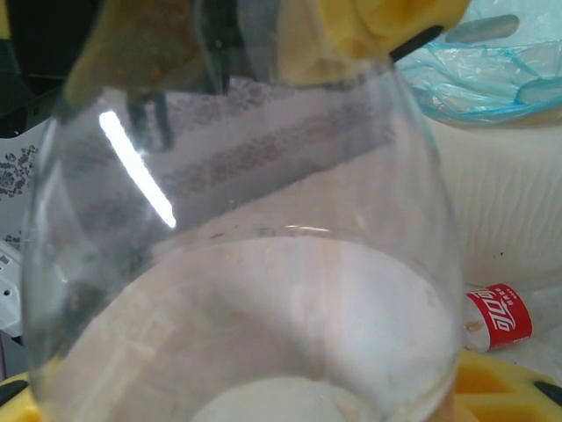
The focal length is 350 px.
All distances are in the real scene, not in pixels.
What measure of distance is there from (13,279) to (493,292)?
496mm

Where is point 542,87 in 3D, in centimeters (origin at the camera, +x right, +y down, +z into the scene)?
(20.7, -10.1, 27.1)

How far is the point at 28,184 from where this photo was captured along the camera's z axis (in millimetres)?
564

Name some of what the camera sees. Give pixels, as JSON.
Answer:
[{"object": "clear bottle", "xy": [246, 264]}]

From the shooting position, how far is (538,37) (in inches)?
17.34

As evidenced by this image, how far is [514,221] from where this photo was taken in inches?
14.34

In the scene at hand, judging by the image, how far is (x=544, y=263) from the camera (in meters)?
0.397

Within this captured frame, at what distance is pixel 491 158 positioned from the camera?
12.91 inches

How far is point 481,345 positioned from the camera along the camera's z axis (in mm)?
360

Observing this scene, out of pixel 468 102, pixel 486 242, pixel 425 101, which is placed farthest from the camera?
pixel 486 242

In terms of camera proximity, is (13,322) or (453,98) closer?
(453,98)

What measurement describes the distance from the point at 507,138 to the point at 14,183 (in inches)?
26.97

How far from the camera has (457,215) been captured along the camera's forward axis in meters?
0.396

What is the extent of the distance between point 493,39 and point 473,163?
0.243m

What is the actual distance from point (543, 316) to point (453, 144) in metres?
0.237

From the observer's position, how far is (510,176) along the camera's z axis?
331 mm

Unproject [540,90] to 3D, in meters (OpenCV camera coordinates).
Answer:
(0.206, -0.099, 0.272)

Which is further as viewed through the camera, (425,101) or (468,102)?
(425,101)
